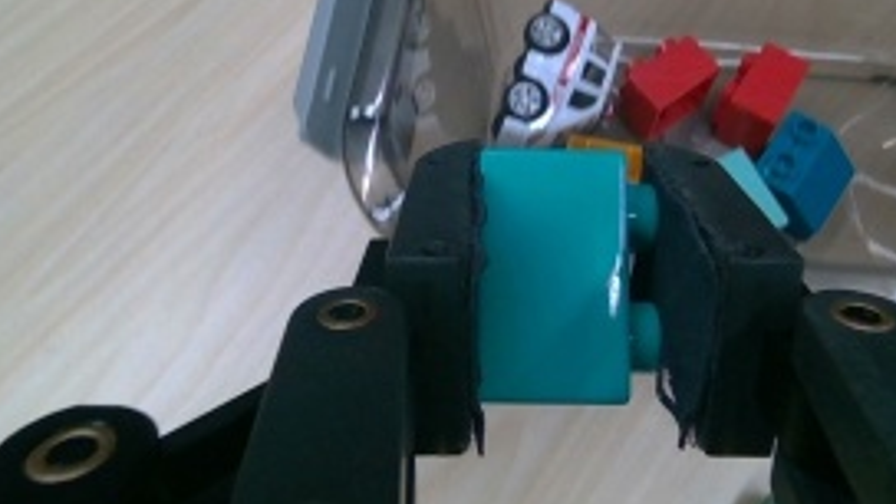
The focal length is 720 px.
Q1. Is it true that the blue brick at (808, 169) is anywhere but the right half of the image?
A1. No

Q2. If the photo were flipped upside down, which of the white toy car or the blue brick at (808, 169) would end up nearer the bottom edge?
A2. The white toy car

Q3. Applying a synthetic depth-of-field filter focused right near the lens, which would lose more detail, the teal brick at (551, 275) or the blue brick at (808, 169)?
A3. The blue brick

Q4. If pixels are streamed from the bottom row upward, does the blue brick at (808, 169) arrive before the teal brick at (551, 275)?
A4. No

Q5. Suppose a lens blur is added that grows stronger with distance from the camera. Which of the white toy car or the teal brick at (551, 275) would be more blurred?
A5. The white toy car

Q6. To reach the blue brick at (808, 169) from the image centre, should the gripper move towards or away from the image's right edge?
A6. Towards

